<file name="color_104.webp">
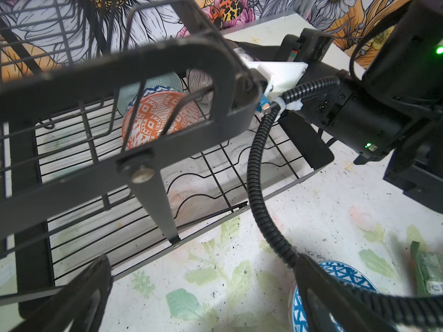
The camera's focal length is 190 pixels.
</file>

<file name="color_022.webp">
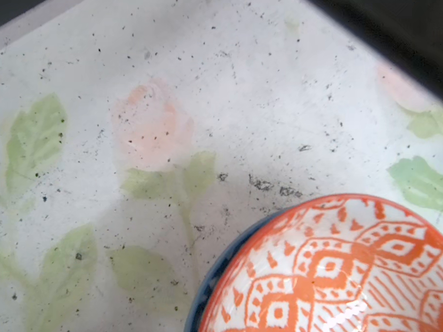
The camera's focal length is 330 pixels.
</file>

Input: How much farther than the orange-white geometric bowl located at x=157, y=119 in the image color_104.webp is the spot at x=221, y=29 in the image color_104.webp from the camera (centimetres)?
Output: 21.9 cm
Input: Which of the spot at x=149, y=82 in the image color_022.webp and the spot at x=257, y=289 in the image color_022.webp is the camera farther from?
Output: The spot at x=149, y=82 in the image color_022.webp
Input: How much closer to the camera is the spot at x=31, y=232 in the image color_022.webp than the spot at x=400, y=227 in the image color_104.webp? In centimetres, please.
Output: 18.4 cm
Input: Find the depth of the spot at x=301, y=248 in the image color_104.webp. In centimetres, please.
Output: 30.4 cm
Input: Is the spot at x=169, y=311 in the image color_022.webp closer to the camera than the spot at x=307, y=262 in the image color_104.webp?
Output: No
